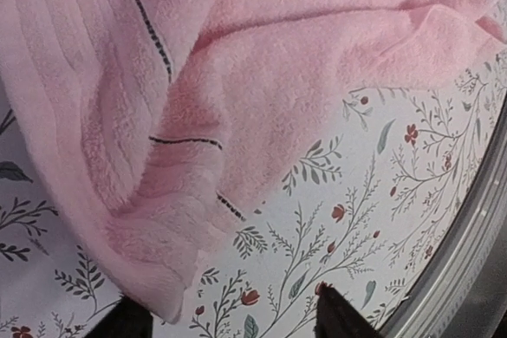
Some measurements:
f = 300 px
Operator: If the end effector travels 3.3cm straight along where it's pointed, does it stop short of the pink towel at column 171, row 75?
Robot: yes
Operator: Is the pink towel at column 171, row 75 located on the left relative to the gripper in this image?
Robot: yes
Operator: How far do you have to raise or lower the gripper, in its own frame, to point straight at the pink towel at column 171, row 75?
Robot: up: 6.3cm
